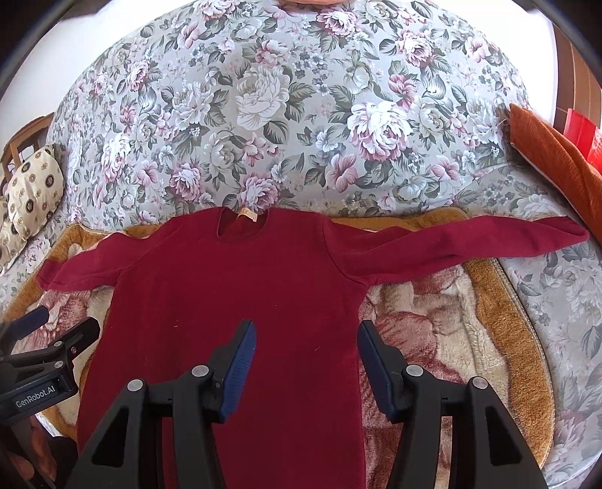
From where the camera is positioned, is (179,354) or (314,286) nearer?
(179,354)

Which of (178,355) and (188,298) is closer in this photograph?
(178,355)

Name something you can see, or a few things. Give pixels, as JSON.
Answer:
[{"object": "orange cushion", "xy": [557, 158]}]

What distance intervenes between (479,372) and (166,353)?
0.346 metres

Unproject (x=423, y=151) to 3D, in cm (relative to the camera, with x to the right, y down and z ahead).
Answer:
(22.0, -21.2, 34.7)

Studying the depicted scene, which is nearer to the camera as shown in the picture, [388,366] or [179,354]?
[388,366]

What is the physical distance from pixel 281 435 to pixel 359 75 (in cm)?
53.2

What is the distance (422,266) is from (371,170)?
0.195 m

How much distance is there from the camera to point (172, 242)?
1.210 ft

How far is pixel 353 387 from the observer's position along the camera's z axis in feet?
0.608

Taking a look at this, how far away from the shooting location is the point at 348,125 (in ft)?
1.156

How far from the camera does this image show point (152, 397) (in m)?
0.061

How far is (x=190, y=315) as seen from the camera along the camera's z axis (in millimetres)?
253

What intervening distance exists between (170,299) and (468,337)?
15.03 inches

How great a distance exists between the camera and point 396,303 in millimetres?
259

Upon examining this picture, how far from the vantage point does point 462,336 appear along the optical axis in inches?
8.67

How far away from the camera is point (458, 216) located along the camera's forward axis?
0.329 meters

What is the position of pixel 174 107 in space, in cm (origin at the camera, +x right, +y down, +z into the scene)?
(-27.4, -33.9, 35.0)
